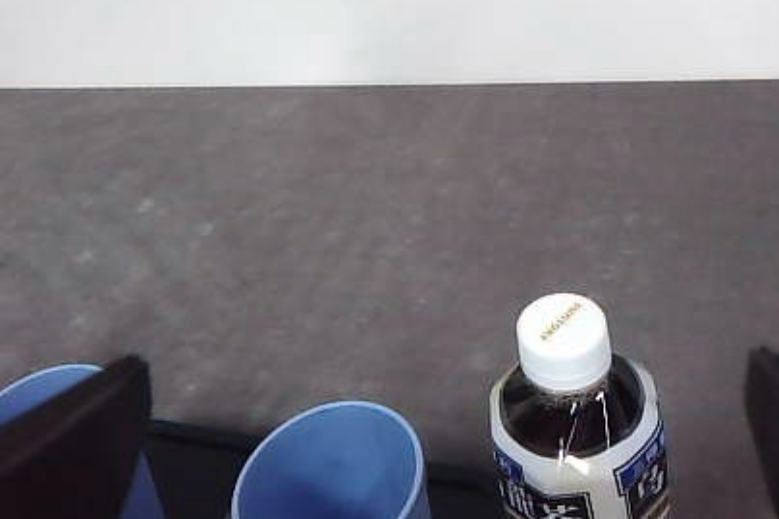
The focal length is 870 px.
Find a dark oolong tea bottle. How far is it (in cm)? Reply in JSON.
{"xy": [581, 473], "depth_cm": 28.7}
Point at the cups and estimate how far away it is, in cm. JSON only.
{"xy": [342, 506], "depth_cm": 42.4}
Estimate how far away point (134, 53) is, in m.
0.909
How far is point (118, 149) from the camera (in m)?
0.832
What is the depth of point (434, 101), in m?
0.808
